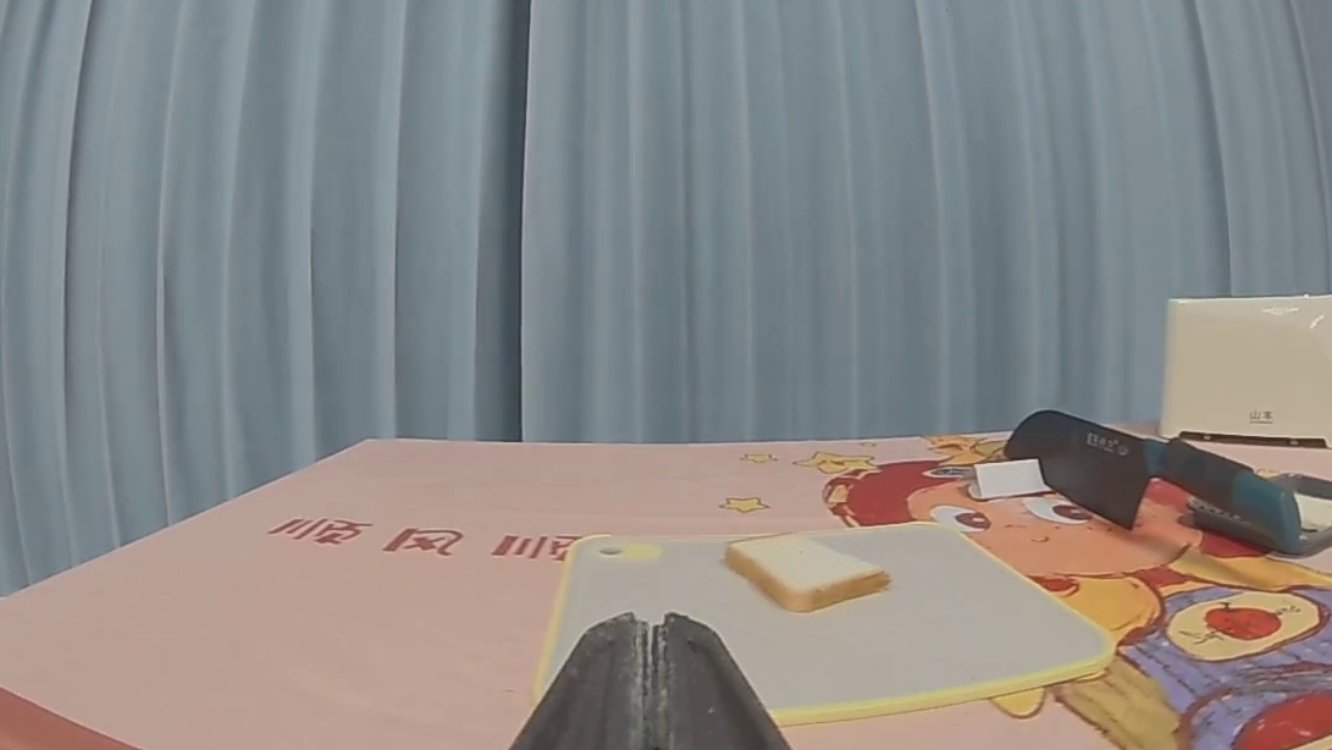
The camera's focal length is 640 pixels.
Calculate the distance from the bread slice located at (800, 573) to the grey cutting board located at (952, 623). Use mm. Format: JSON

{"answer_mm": 81}

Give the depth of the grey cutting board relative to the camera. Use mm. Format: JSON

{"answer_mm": 263}

